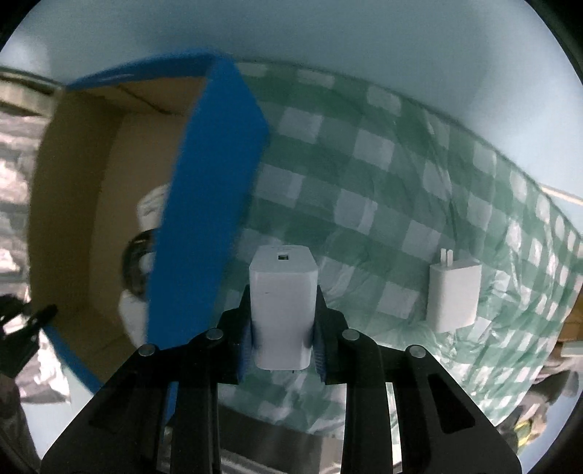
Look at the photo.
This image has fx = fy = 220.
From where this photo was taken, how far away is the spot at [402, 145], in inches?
That's 6.3 inches.

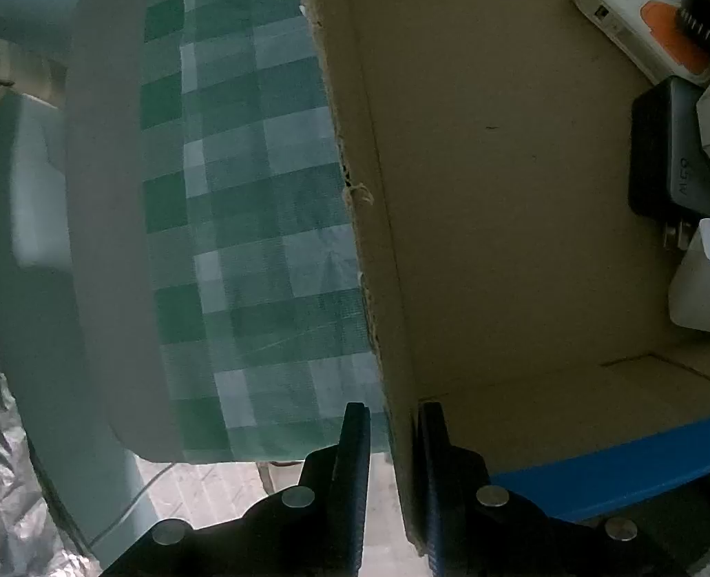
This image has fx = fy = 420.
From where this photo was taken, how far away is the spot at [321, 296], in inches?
That's 7.7 inches.

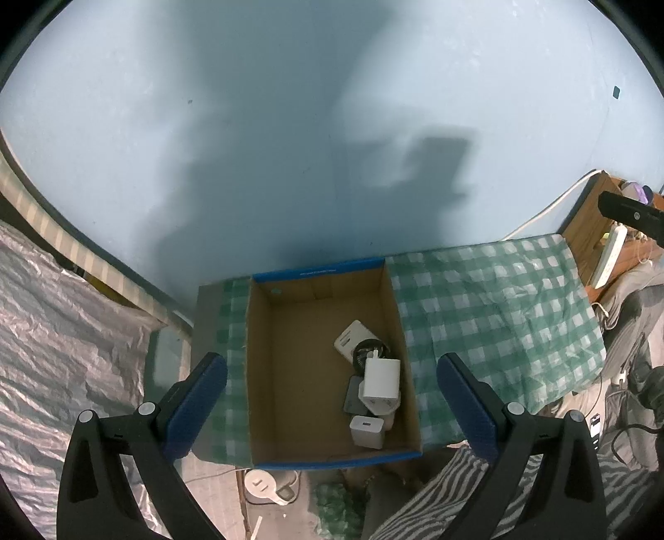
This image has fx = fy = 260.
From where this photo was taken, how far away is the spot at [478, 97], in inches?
That's 9.3 inches.

